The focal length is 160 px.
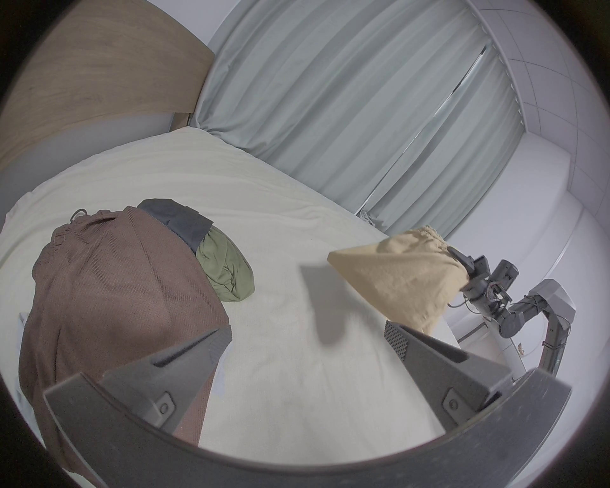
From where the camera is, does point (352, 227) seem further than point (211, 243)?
Yes

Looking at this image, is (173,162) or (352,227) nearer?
(173,162)

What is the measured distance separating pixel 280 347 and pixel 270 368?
0.136ft

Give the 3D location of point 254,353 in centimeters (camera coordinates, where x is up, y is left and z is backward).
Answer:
(-16.8, 7.7, -22.0)

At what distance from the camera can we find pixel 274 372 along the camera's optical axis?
0.212m

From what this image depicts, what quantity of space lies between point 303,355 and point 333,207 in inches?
39.03

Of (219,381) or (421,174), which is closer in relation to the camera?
(219,381)

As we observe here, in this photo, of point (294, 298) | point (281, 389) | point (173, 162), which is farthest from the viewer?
point (173, 162)

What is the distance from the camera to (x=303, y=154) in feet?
3.465

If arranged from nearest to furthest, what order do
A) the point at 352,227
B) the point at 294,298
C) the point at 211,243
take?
1. the point at 211,243
2. the point at 294,298
3. the point at 352,227

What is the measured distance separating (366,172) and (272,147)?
0.724 m

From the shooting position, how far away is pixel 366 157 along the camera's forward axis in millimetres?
1087

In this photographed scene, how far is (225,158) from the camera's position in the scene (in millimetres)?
680

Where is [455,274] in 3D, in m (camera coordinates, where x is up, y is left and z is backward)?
(-0.051, -0.256, -0.216)

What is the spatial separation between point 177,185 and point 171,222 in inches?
8.60

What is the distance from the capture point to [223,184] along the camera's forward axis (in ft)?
1.647

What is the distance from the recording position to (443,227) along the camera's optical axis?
1575mm

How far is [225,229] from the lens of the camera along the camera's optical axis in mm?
367

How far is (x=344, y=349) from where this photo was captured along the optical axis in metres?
0.314

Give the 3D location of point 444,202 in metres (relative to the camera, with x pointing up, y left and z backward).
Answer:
(0.437, -1.464, -1.370)

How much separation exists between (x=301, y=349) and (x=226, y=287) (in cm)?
17.3

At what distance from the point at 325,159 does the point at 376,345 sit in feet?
3.693

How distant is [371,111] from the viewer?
867mm
